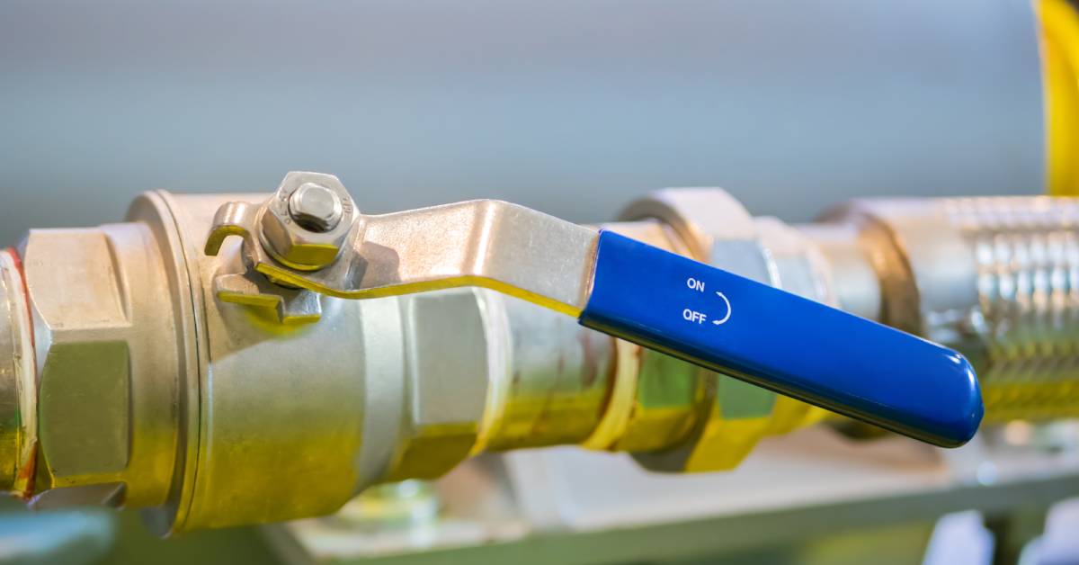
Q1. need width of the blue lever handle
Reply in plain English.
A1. Looks like 19 millimetres.

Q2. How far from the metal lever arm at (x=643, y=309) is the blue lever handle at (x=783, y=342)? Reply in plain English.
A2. Close to 31 millimetres.

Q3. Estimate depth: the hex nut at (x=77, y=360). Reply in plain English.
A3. About 319 millimetres from the camera.

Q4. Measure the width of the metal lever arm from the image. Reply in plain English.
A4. Close to 19 millimetres.

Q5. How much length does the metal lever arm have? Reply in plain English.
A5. It's about 156 millimetres long.

